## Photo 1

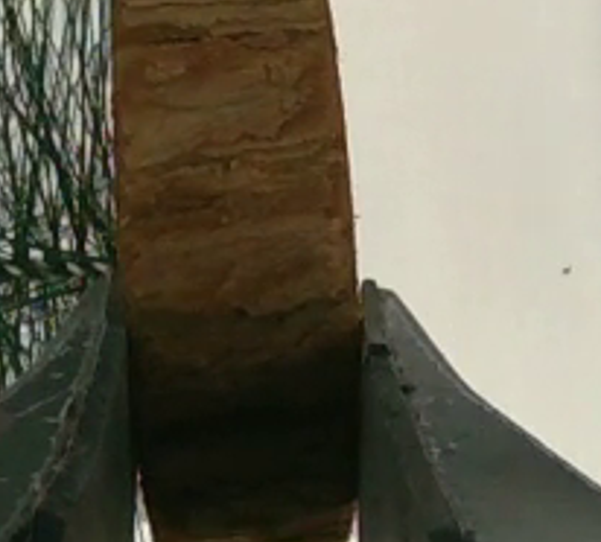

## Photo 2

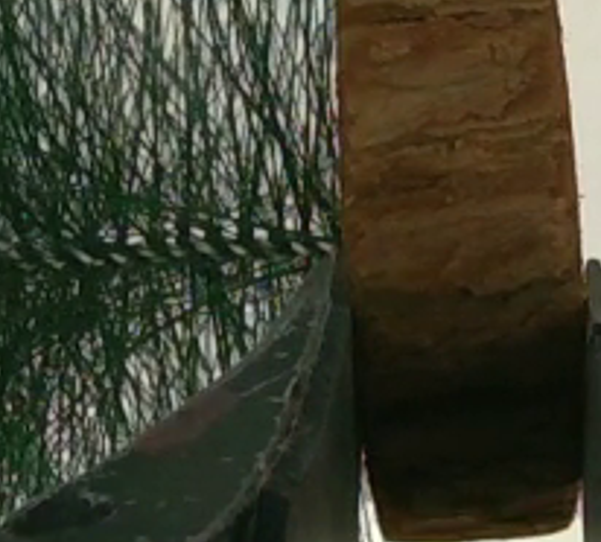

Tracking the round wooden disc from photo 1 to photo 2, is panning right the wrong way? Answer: no
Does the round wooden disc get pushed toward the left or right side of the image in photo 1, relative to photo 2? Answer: left
